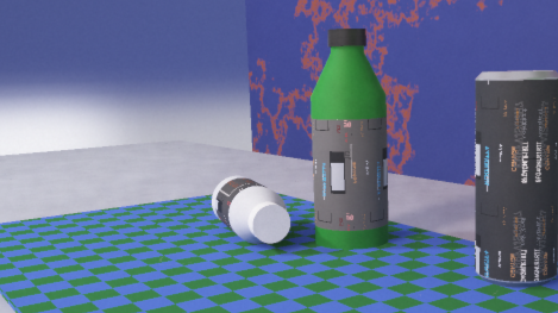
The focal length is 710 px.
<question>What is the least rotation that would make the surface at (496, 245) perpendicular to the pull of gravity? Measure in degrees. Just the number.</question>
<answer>90</answer>
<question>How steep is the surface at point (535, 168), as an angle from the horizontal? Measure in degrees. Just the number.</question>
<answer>90</answer>
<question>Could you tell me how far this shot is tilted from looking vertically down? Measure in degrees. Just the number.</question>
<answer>83</answer>
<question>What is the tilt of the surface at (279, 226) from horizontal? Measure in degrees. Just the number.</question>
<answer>90</answer>
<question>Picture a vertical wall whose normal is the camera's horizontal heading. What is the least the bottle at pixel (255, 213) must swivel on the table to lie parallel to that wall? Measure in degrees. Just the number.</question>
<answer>73</answer>
